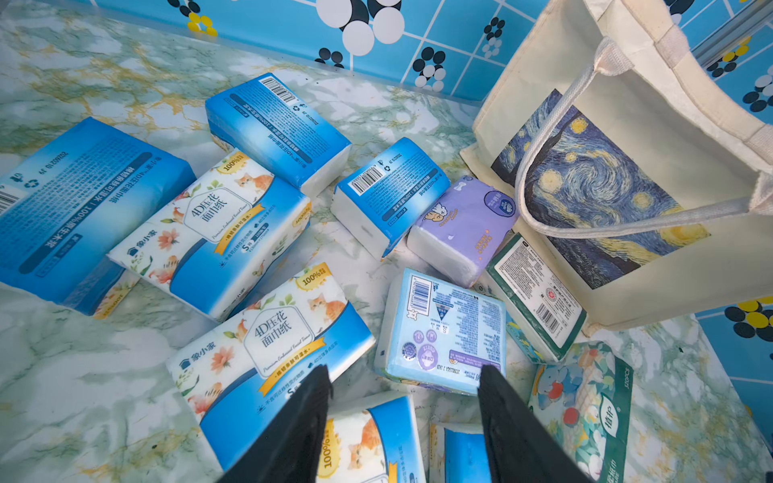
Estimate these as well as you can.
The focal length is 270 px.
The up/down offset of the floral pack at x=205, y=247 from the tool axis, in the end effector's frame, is 3 centimeters down.
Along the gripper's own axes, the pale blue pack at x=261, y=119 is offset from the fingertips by 15 centimeters left, 5 centimeters up and 25 centimeters forward.
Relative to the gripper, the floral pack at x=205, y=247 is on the left.
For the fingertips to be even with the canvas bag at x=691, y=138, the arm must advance 20 centimeters.
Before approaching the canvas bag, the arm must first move 27 centimeters right and 4 centimeters up.
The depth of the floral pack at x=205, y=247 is 22 centimeters.
